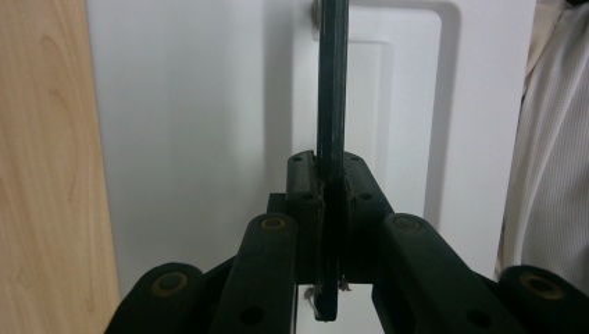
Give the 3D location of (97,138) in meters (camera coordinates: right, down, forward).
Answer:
(-0.175, -0.026, 0.266)

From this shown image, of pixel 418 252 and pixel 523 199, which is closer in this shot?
pixel 418 252

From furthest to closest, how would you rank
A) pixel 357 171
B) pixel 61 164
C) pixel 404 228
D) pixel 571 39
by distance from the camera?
pixel 571 39 > pixel 61 164 > pixel 357 171 > pixel 404 228

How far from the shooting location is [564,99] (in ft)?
0.92

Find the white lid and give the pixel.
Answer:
(202, 105)

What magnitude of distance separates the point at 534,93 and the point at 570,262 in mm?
172

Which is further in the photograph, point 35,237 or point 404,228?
point 35,237

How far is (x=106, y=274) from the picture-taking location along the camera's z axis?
0.966 ft

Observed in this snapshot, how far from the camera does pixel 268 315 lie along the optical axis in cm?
4.9

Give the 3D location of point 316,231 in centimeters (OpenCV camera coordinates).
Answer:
(0.6, 1.7, 8.0)

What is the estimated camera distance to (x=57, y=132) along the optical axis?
0.26 meters

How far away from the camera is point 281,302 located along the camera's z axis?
5.1cm

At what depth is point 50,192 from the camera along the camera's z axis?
27.3 centimetres

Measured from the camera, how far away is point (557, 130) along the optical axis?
0.28 metres

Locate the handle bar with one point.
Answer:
[331,84]

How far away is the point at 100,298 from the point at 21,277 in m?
0.07

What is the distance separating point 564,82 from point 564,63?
0.068 ft

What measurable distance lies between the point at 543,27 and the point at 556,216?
7.55 inches

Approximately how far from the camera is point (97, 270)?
0.29 m
